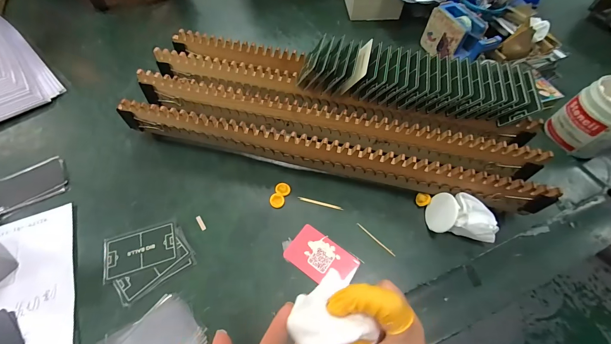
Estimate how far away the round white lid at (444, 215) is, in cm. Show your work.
Edge pixels: (442, 192), (442, 233)
Physical span ≈ 5.3 cm
Span in pixels = 233 - 192 = 41 px
Focal length ≈ 280 px
Distance from the camera = focal length × physical span / span in pixels = 280 × 5.3 / 41 = 36.2 cm
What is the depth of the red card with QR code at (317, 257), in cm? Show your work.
Edge pixels: (294, 238), (346, 277)
Physical span ≈ 8.3 cm
Span in pixels = √((346 - 294)² + (277 - 238)²) = 65 px
Distance from the camera = focal length × physical span / span in pixels = 280 × 8.3 / 65 = 35.8 cm
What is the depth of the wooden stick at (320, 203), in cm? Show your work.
Edge pixels: (297, 198), (343, 209)
Physical span ≈ 6.6 cm
Span in pixels = √((343 - 297)² + (209 - 198)²) = 47 px
Distance from the camera = focal length × physical span / span in pixels = 280 × 6.6 / 47 = 39.3 cm
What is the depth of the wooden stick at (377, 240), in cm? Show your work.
Edge pixels: (356, 223), (395, 256)
Physical span ≈ 6.9 cm
Span in pixels = √((395 - 356)² + (256 - 223)²) = 51 px
Distance from the camera = focal length × physical span / span in pixels = 280 × 6.9 / 51 = 37.9 cm
